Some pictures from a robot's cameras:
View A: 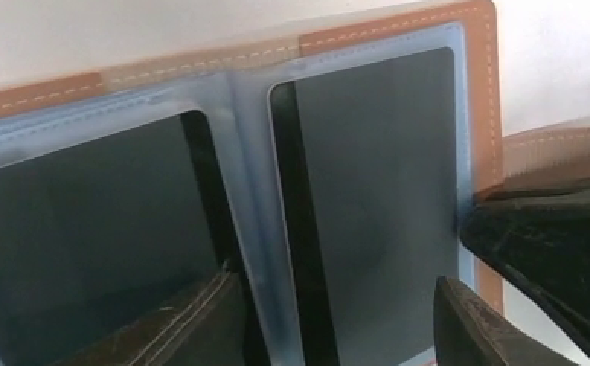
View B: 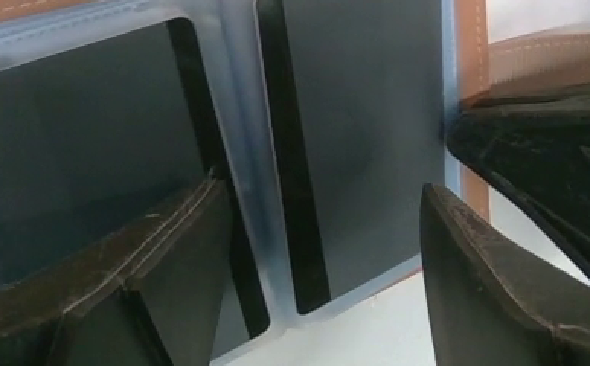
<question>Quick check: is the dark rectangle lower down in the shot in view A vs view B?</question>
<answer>yes</answer>
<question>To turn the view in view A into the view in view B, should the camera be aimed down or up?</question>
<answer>down</answer>
